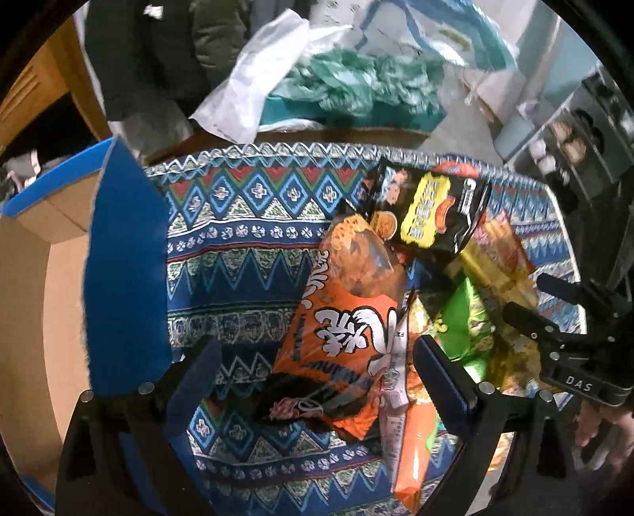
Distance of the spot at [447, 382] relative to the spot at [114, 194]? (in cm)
20.3 cm

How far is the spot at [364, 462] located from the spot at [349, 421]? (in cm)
7.6 cm

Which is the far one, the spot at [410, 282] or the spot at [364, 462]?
The spot at [410, 282]

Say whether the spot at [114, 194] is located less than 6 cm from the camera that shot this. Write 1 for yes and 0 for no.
0

